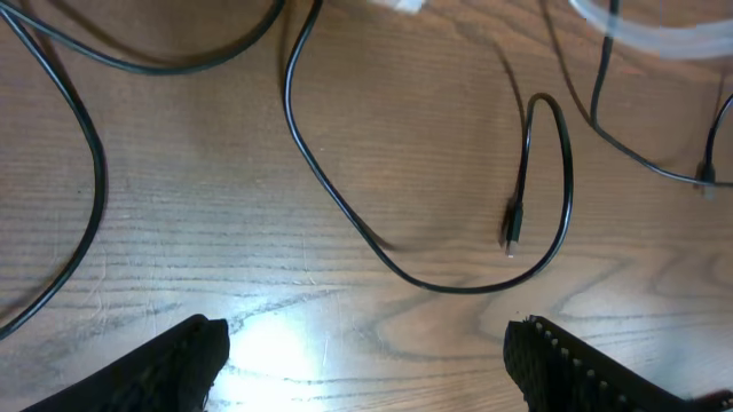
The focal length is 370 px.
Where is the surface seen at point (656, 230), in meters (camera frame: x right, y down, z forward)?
(0.304, 0.025, 0.390)

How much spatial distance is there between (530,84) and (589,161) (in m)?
0.099

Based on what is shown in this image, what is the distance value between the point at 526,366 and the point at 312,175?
0.590ft

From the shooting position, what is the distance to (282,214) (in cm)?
24.4

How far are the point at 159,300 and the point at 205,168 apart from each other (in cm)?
8.6

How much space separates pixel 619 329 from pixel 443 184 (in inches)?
11.16

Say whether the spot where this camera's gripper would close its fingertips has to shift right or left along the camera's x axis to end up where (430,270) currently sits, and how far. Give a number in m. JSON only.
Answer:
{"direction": "right", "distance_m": 0.049}

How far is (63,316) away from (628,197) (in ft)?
1.514

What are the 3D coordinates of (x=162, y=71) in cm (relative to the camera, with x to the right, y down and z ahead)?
(-11.5, -7.5, 20.4)

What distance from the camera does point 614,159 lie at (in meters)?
0.348

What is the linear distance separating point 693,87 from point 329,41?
1.235 feet

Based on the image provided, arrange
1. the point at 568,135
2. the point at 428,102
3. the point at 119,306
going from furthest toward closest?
the point at 568,135 > the point at 428,102 > the point at 119,306

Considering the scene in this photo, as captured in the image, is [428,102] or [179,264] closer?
[179,264]

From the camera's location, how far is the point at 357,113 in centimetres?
25.0

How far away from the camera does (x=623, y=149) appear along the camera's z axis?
0.350 meters

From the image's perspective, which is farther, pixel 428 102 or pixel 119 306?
pixel 428 102

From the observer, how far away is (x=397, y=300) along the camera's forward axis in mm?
289

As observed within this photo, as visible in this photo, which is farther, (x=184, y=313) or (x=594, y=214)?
(x=594, y=214)

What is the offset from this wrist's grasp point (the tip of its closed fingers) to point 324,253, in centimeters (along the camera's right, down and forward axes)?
(-3.0, -0.1, 16.4)

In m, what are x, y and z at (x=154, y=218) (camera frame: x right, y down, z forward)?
(-0.126, 0.007, 0.217)

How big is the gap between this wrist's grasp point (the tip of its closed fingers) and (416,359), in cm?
23.4

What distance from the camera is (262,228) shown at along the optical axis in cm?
24.1

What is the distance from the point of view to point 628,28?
32.4 centimetres

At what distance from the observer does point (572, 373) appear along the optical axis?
7.6 cm

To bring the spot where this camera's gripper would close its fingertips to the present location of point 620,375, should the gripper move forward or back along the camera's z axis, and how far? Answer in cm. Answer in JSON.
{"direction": "back", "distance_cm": 3.0}

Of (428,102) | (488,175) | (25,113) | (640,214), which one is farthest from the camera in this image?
(640,214)

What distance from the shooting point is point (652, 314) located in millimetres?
415
